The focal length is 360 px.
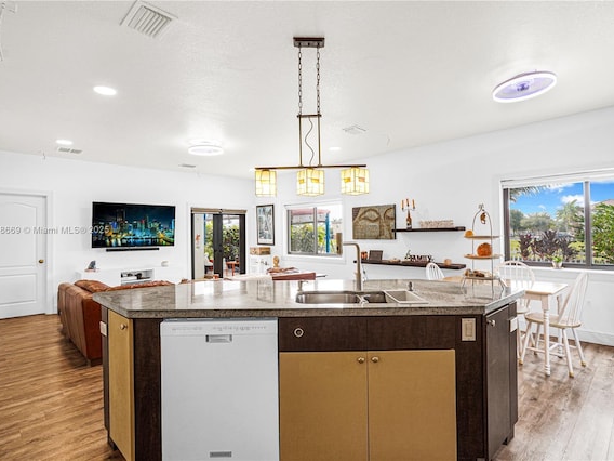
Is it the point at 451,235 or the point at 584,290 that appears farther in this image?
the point at 451,235

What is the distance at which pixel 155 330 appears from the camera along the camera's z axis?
189cm

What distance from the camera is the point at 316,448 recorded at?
185 centimetres

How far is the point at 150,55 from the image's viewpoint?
8.90ft

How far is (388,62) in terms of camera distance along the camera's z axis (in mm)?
2801

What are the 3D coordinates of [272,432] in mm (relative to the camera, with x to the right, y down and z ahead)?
(-176, 1049, 1861)

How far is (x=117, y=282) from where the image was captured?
21.2 ft

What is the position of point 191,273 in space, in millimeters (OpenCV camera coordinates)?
(-2497, 929, 7827)

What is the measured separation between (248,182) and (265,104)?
5.15 m

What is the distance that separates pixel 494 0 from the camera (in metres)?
2.06

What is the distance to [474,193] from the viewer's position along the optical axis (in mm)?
4963

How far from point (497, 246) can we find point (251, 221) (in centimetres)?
573

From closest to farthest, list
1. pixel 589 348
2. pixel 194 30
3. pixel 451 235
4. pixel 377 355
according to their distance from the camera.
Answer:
1. pixel 377 355
2. pixel 194 30
3. pixel 589 348
4. pixel 451 235

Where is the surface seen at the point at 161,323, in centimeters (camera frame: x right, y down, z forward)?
(-76, 48, 188)

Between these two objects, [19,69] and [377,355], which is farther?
[19,69]

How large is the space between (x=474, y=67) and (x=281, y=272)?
13.9 feet

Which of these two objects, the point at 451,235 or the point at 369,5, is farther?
the point at 451,235

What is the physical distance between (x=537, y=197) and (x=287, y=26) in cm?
400

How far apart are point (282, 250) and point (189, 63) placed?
18.7ft

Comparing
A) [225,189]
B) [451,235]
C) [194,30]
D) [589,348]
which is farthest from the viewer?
[225,189]

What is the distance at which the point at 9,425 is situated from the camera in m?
2.54

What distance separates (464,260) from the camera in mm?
5133

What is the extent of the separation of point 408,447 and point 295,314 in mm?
906
